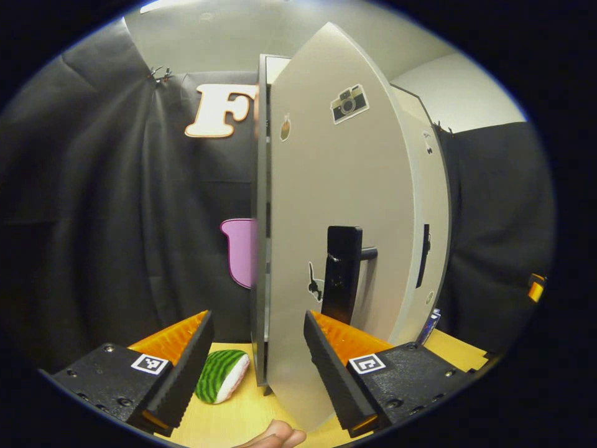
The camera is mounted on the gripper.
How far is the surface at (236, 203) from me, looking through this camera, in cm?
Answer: 62.0 centimeters from the camera.
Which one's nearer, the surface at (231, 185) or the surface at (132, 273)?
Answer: It looks like the surface at (132, 273) is nearer.
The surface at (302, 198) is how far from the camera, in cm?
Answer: The depth is 24.0 centimeters.
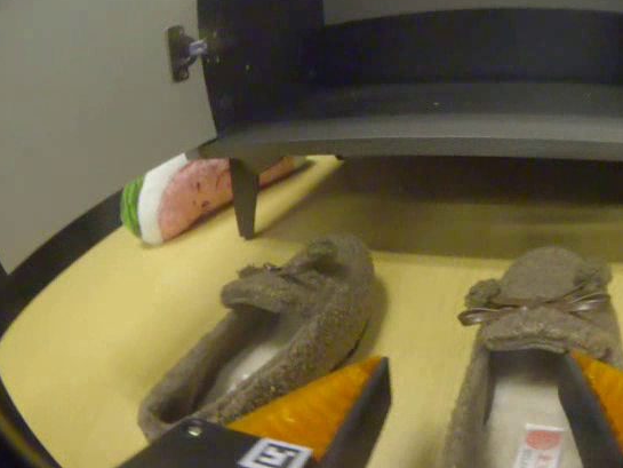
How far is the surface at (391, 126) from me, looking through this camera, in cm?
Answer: 27.1 centimeters from the camera.
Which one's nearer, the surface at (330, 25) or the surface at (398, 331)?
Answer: It looks like the surface at (398, 331) is nearer.
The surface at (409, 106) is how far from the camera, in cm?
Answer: The depth is 32.5 centimeters.
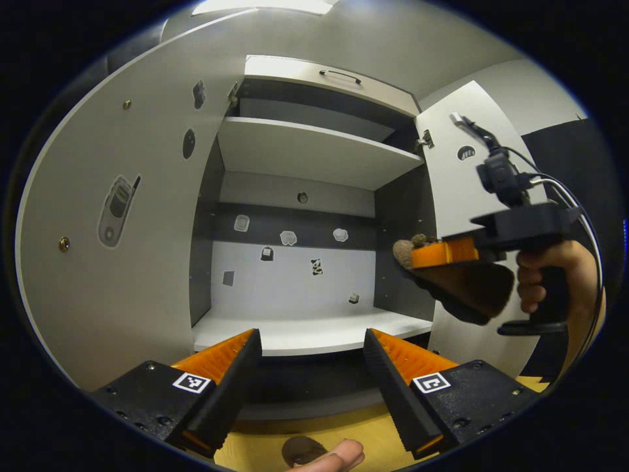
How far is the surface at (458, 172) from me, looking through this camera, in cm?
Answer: 33.1 centimeters from the camera.
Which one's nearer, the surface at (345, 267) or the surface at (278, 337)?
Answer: It looks like the surface at (278, 337) is nearer.
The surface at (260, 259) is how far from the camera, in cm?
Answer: The depth is 52.3 centimeters.
